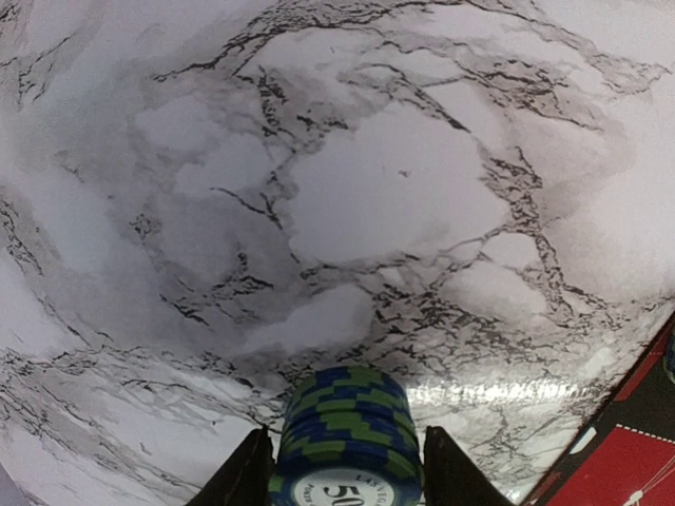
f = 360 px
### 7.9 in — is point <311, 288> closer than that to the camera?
yes

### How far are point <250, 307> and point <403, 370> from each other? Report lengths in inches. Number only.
2.0

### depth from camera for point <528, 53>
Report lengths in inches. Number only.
3.0

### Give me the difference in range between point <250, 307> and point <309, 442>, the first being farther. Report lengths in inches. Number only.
0.9

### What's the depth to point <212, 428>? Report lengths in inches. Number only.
4.5

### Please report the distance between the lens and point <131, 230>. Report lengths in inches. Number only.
3.7

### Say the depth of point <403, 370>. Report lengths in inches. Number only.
4.1

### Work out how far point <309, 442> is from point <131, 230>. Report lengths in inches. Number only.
3.1

